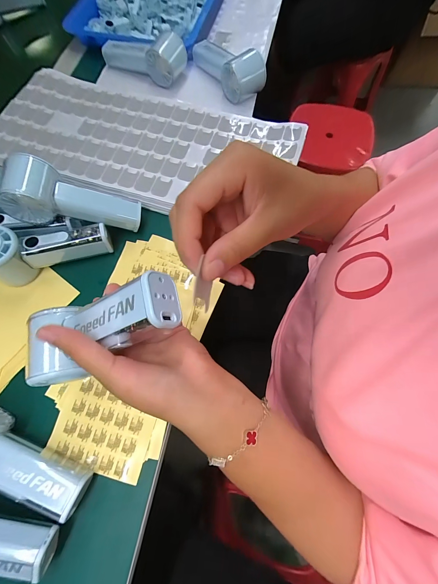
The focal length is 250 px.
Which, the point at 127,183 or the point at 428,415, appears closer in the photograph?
the point at 428,415

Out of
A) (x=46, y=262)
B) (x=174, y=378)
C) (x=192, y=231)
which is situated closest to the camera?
(x=192, y=231)

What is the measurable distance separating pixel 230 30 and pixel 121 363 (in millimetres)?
694

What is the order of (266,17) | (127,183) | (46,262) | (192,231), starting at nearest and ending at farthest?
1. (192,231)
2. (46,262)
3. (127,183)
4. (266,17)

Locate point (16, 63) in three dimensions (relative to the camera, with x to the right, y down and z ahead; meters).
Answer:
(-0.502, -0.567, 0.632)

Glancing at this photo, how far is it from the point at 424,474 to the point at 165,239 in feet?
1.111

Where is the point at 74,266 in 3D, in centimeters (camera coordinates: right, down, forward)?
(-19.7, -3.4, 34.3)

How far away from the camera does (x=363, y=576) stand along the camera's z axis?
7.35 inches

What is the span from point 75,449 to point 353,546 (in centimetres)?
26.8

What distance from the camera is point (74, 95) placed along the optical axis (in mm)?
441

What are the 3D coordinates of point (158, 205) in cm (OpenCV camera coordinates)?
(-8.7, -12.4, 36.6)

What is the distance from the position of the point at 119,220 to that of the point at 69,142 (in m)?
0.186

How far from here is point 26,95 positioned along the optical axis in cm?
43.2

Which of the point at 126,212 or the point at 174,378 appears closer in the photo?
the point at 174,378

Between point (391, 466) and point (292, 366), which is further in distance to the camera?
point (292, 366)

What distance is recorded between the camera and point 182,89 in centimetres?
49.2

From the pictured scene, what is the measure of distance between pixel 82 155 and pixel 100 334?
0.342m

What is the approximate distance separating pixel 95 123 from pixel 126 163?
107mm

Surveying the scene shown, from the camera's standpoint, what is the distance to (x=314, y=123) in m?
0.803

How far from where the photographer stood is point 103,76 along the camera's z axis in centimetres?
49.6

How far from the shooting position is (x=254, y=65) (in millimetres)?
420

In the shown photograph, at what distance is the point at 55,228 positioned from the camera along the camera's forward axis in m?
0.324

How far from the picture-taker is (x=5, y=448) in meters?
0.239
